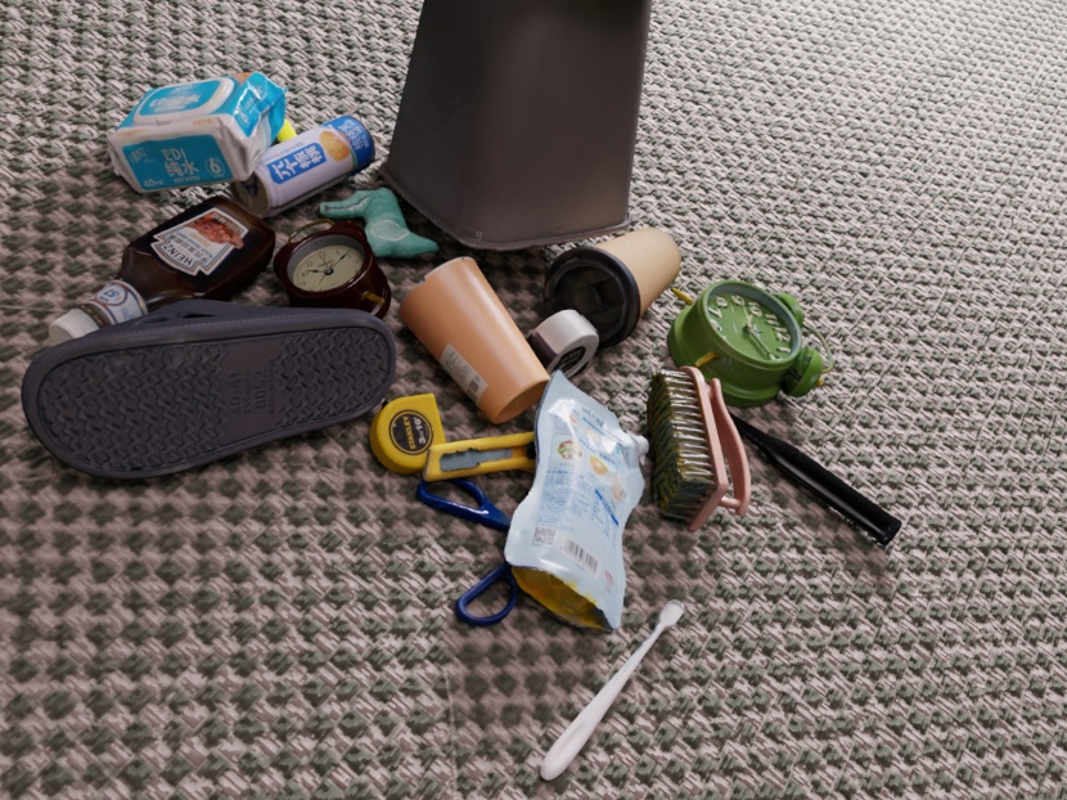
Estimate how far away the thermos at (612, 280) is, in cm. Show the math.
Edge pixels: (678, 245), (599, 343)
Actual size across the line of sight ~ 11.2 cm
Size in pixels = sqrt((678 - 599)**2 + (343 - 245)**2) = 126 px
Focal length ~ 1180 px
Distance = focal length * actual size / size in pixels = 1180 * 11.2 / 126 = 104.9 cm
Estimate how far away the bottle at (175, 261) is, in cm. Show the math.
Edge pixels: (50, 342), (270, 227)
Actual size across the line of sight ~ 19.1 cm
Size in pixels = sqrt((270 - 50)**2 + (342 - 227)**2) = 248 px
Distance = focal length * actual size / size in pixels = 1180 * 19.1 / 248 = 90.9 cm
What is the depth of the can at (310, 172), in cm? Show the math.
Edge pixels: (235, 200), (368, 131)
Actual size across the line of sight ~ 13.2 cm
Size in pixels = sqrt((368 - 235)**2 + (200 - 131)**2) = 150 px
Distance = focal length * actual size / size in pixels = 1180 * 13.2 / 150 = 103.8 cm
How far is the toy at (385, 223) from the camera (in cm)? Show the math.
Edge pixels: (319, 205), (437, 249)
Actual size across the line of sight ~ 11.1 cm
Size in pixels = sqrt((437 - 319)**2 + (249 - 205)**2) = 126 px
Distance = focal length * actual size / size in pixels = 1180 * 11.1 / 126 = 104.0 cm
